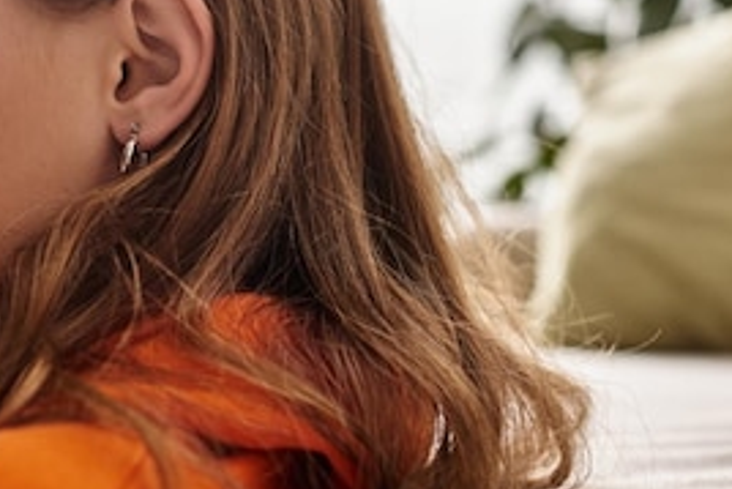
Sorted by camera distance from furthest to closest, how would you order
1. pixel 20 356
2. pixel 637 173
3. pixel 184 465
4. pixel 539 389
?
pixel 637 173, pixel 539 389, pixel 20 356, pixel 184 465

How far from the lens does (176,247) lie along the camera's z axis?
2.57ft

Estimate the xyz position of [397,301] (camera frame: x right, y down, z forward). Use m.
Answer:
(0.01, 0.03, 0.83)

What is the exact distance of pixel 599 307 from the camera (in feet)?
5.44

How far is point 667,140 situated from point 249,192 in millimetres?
960

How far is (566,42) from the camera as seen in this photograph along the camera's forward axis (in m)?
2.60

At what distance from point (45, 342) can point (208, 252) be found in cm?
10

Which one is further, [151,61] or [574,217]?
[574,217]

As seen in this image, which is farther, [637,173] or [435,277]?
[637,173]

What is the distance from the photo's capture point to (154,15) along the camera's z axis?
796 millimetres

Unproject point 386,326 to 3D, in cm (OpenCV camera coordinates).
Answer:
(1, 4, 80)

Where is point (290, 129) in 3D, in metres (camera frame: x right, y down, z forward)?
(-0.04, -0.05, 0.83)

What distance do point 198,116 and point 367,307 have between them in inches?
4.7

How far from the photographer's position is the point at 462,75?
3.17 meters

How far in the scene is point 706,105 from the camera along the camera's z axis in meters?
1.69

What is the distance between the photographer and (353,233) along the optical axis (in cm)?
82

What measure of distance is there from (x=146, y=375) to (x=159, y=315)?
62 mm

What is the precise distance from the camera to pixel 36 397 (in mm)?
657

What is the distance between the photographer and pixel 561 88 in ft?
10.5

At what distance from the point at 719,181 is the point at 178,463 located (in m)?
1.13

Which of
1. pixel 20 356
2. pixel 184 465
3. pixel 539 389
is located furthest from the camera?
pixel 539 389
